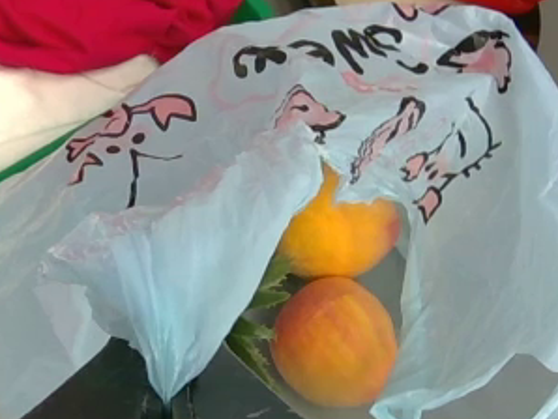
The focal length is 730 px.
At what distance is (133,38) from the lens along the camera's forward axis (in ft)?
1.507

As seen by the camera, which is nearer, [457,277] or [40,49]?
[457,277]

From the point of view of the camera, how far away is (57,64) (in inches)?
17.12

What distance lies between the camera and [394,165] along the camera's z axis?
335mm

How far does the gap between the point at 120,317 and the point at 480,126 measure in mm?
290

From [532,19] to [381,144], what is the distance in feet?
1.274

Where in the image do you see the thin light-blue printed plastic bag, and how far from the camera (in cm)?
(493, 231), 36.7 cm

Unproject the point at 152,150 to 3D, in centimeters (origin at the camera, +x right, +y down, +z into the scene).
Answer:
(-4.7, -2.2, 26.5)

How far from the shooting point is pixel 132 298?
10.9 cm

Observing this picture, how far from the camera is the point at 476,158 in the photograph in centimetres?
37.2

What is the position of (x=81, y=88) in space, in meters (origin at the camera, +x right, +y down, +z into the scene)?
(-0.125, -0.076, 0.450)

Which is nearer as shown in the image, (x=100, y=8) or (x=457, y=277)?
(x=457, y=277)

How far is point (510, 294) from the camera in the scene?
354 mm

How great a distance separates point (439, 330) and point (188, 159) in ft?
0.587

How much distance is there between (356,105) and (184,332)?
22.4cm

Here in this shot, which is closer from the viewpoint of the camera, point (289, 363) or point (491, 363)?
point (491, 363)

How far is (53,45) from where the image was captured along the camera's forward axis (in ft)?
1.433

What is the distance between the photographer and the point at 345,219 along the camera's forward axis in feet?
1.422
